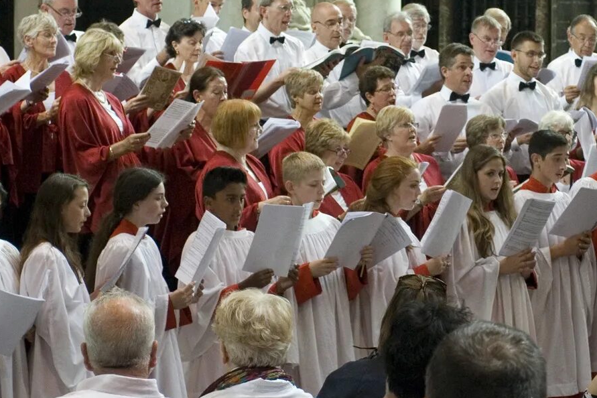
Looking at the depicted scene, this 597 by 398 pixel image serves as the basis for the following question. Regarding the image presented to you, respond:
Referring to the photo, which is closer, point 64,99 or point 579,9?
point 64,99

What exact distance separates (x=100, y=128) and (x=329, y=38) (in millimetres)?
3008

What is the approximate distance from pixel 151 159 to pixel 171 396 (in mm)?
1932

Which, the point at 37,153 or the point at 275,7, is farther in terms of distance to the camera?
the point at 275,7

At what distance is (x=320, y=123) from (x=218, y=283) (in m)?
1.15

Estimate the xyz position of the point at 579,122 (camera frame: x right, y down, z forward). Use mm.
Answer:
(1759, -476, 10212)

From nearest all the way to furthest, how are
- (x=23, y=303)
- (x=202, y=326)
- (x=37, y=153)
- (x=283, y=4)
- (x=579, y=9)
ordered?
(x=23, y=303)
(x=202, y=326)
(x=37, y=153)
(x=283, y=4)
(x=579, y=9)

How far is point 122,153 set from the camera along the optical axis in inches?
318

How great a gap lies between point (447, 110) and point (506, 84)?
1.89 m

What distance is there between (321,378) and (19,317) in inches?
77.6

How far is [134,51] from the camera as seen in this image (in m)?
9.09

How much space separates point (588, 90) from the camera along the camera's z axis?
11.0m

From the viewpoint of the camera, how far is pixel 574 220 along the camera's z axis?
8.15 m

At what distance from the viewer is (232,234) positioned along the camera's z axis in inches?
291

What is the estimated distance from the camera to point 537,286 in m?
8.50

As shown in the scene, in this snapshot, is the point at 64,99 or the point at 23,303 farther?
the point at 64,99

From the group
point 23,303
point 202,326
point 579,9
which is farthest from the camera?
point 579,9

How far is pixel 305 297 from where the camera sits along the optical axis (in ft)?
24.5

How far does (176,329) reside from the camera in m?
7.23

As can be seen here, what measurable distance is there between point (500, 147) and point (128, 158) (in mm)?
1930

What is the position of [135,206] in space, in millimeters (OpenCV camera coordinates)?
(-657, 28, 6665)

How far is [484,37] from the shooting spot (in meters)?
11.5

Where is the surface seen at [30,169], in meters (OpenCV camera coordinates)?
(-1.41, -0.15, 8.75)
